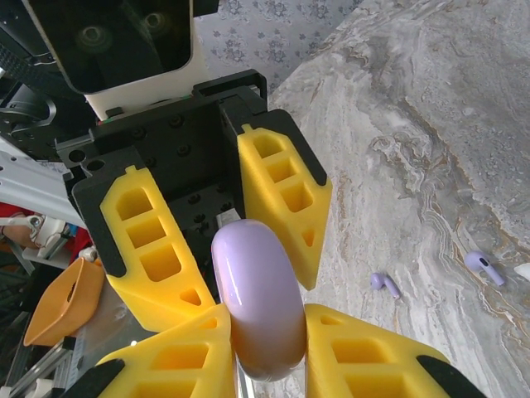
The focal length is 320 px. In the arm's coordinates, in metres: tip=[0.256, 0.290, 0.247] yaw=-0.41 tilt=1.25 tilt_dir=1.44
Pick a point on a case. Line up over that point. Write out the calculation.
Case: at (252, 290)
Where the gripper would land: (270, 321)
Gap right in the picture ~ 0.011 m, after correcting for the viewing angle (in raw pixels, the point is left of the landing spot)
Gap up in the picture ~ 0.000 m
Picture right, in the arm's axes = (cos(yaw), sin(yaw)) = (cos(-0.41), sin(-0.41)) = (0.917, -0.399)
Picture up, in the arm's axes = (-sin(yaw), cos(yaw)) = (0.399, 0.917)
Move = gap right * picture right + gap up * picture up = 0.011 * (0.917, -0.399) + 0.000 * (0.399, 0.917) = (0.010, -0.004) m
New position = tip + move = (0.256, 0.290) + (0.010, -0.004) = (0.266, 0.286) m
Distance to move = sqrt(0.010**2 + (-0.004)**2) = 0.011 m
Lined up before moving (within 0.02 m)? 0.011 < 0.02, so yes
